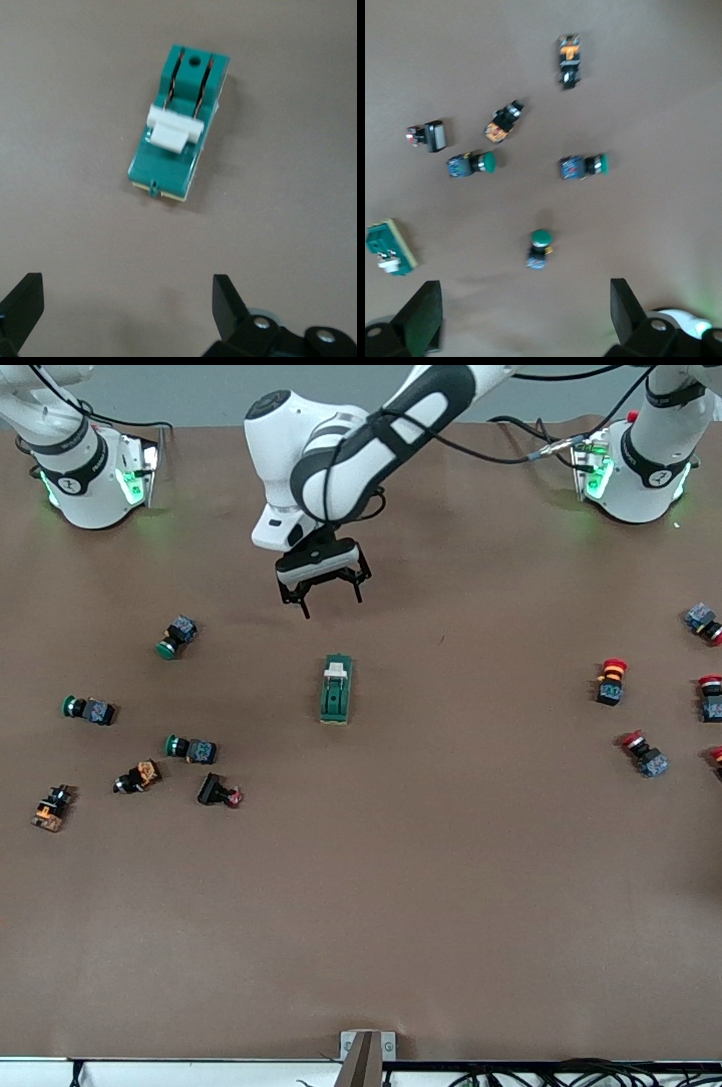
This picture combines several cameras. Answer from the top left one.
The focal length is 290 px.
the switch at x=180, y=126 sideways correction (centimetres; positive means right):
3.4
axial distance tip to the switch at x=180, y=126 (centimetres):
3.9
